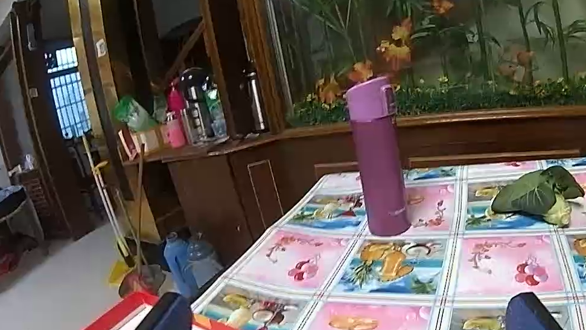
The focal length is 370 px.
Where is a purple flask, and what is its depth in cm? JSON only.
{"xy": [370, 99], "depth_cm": 46.2}
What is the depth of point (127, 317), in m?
0.390
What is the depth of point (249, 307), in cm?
42.1
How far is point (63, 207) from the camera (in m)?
2.850
